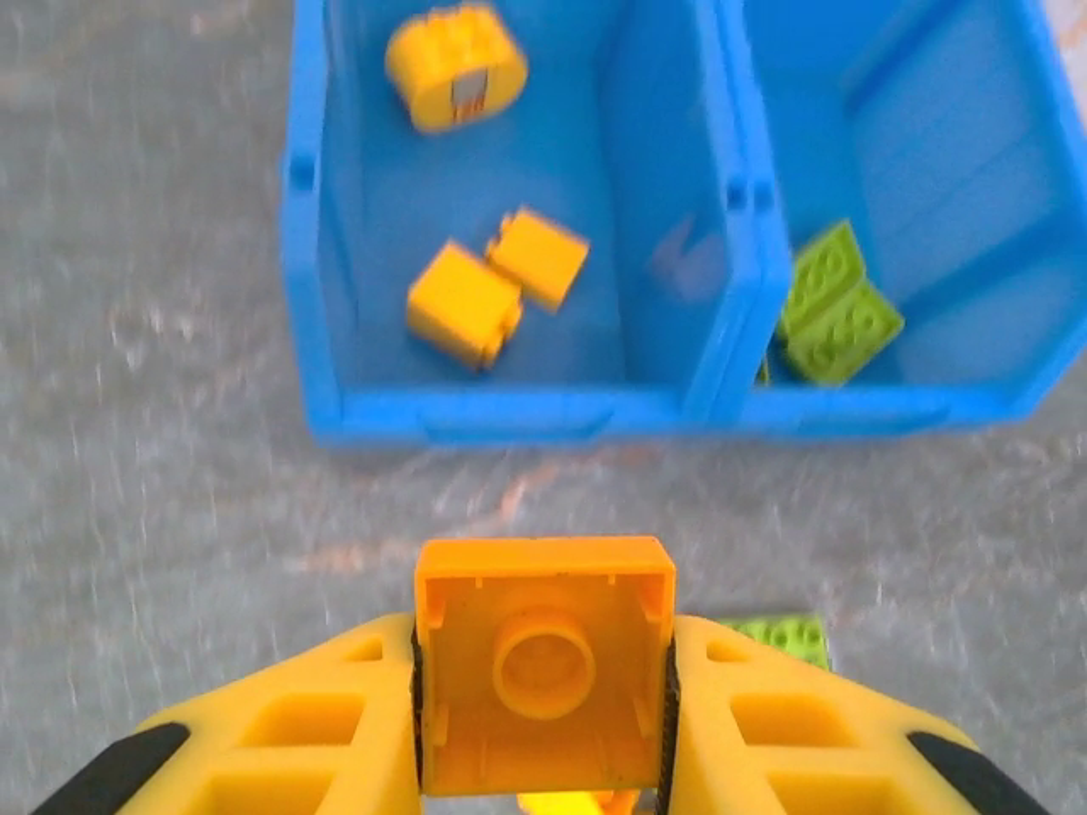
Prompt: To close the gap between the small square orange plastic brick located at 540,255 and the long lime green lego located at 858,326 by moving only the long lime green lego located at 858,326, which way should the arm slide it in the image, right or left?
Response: left

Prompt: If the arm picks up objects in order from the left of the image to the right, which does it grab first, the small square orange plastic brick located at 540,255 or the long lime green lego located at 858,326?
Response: the small square orange plastic brick

